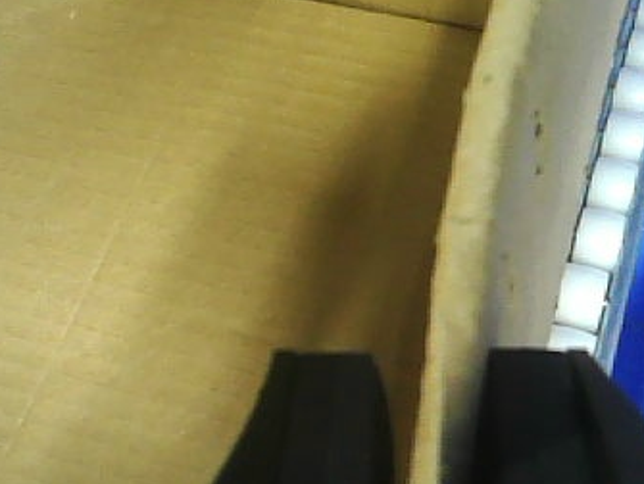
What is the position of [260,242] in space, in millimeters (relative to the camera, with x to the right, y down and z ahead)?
(-20, 0, 324)

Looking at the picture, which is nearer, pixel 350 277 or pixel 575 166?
pixel 575 166

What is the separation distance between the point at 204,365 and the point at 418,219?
3.24 inches

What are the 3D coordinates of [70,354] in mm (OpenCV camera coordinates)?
(-80, 35, 320)

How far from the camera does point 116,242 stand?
0.335 metres

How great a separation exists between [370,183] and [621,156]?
0.204 meters

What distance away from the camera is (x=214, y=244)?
32.7cm

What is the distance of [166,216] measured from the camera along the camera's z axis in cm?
33.6

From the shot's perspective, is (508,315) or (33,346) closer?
(508,315)

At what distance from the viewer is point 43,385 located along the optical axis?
31.7cm

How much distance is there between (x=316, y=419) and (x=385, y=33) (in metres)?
0.274

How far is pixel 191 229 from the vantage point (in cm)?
33.2

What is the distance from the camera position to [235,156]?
34.1 cm

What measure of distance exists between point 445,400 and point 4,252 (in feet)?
0.895

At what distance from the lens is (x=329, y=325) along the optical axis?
1.003 ft

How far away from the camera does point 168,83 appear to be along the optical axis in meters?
0.362

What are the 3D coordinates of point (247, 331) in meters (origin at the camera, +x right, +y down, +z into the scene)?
(-0.023, 0.028, 0.310)

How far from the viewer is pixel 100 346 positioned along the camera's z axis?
0.319m

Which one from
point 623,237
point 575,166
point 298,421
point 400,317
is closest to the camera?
point 298,421

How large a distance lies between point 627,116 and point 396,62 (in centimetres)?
20.0

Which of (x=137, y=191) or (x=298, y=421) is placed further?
(x=137, y=191)

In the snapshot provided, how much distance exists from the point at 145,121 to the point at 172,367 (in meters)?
0.097

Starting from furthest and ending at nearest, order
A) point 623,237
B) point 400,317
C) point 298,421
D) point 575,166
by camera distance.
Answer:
point 623,237, point 400,317, point 575,166, point 298,421
